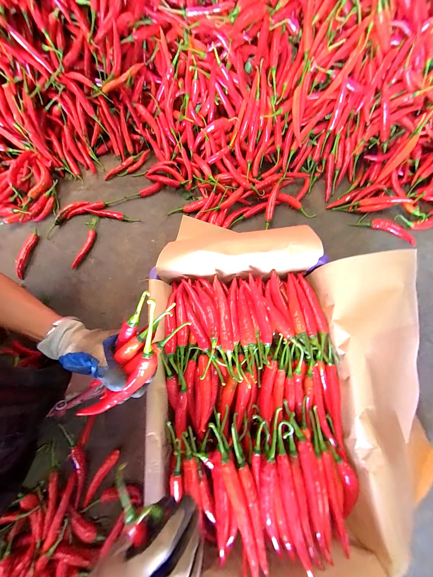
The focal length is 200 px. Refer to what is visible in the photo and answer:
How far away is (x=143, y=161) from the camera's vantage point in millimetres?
589

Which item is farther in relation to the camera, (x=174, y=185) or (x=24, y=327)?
(x=174, y=185)

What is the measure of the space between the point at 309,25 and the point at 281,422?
2.895ft

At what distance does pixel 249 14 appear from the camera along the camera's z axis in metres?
0.424

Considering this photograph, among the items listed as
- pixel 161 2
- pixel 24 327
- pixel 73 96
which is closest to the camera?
pixel 24 327

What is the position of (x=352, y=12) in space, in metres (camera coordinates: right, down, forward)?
(0.310, -0.631, 0.450)

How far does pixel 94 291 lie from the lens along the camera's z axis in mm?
502

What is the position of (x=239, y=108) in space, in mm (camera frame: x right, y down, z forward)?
(63, -487, 533)

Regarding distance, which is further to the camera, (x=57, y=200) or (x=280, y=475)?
(x=57, y=200)

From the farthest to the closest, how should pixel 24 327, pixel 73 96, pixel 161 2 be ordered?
1. pixel 73 96
2. pixel 161 2
3. pixel 24 327

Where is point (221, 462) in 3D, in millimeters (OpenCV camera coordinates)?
(7, 242, 274)

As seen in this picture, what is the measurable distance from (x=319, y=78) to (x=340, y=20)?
0.100 m

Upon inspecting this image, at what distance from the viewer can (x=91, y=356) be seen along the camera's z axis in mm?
237

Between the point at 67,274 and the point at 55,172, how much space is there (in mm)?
316

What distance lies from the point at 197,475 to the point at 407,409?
40.0 cm

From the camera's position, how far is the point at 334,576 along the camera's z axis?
253mm

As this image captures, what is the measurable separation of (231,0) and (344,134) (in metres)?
0.394

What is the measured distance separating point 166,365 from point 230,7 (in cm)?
77.3

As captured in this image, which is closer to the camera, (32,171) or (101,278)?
(101,278)

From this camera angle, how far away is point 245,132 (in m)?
0.550

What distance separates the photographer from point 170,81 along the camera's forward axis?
51.9cm

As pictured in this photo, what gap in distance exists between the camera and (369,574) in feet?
0.828

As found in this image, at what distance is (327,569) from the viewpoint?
258 millimetres
